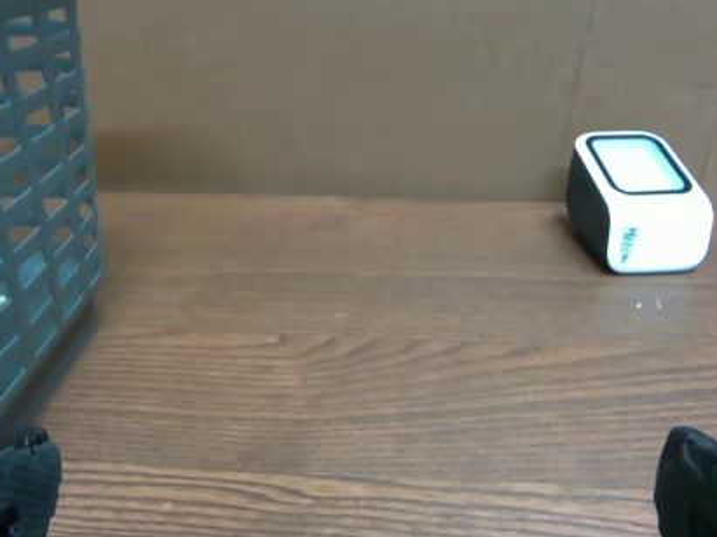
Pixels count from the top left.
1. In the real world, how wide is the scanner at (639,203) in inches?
4.7
